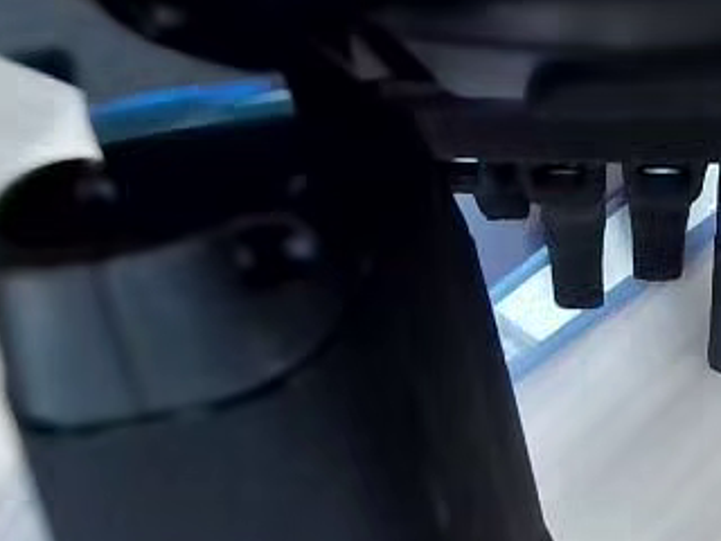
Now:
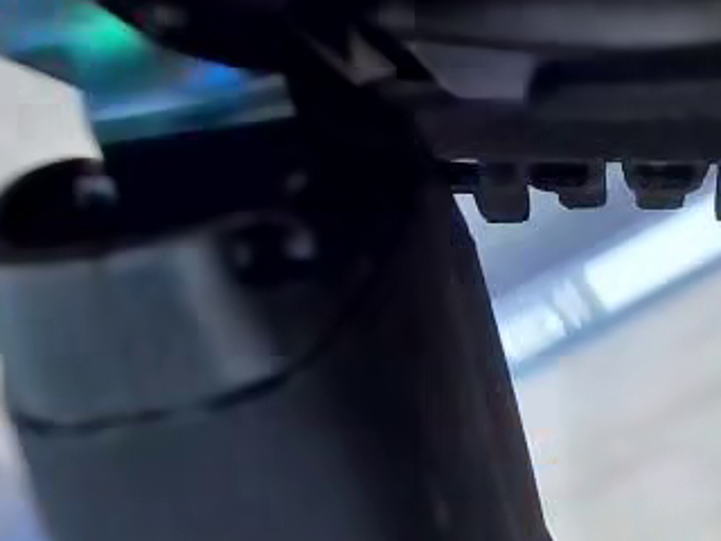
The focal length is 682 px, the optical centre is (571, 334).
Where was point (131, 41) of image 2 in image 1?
moved
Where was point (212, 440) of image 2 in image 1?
on the gripper
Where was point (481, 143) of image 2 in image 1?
on the gripper
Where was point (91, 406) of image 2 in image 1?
on the gripper
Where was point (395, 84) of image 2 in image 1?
on the gripper
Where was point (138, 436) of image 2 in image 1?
on the gripper
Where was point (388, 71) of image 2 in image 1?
on the gripper
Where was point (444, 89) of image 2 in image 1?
on the gripper
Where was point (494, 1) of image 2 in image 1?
on the gripper
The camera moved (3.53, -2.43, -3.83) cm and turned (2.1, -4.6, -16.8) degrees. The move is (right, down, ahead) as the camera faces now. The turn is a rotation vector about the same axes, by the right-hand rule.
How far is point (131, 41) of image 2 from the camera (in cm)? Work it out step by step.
In image 1: it moved, so can't triangulate
Estimated depth ≈ 4.7 cm
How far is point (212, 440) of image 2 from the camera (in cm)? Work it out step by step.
In image 1: it moves with the camera, so can't triangulate
Estimated depth ≈ 4.2 cm
